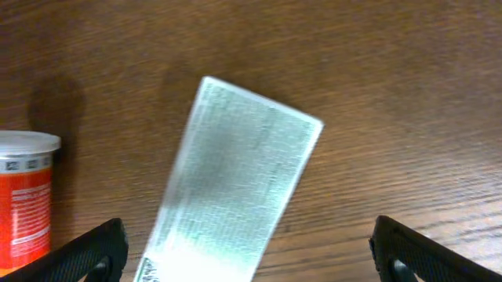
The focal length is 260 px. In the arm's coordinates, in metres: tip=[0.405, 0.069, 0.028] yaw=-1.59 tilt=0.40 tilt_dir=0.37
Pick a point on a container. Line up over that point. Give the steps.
Container: at (28, 147)
Going straight down, the gripper lands at: (260, 201)
Offset right in the image ~ -0.116 m
Offset up in the image ~ 0.027 m
Image right, in the arm's axes = (cos(yaw), sin(yaw)) = (cos(-1.59), sin(-1.59)) = (-0.019, -1.000)
Image up, in the arm's axes = (-sin(yaw), cos(yaw)) = (1.000, -0.019)
Move = offset right * image right + offset up * image up = -0.116 * (-0.019, -1.000) + 0.027 * (1.000, -0.019) = (0.029, 0.115) m
New position = tip + move = (0.405, 0.069) + (0.029, 0.115) = (0.434, 0.184) m
Distance to move = sqrt(0.029**2 + 0.115**2) = 0.119 m
Lined up already (within 0.02 m)? 0.119 >= 0.02, so no
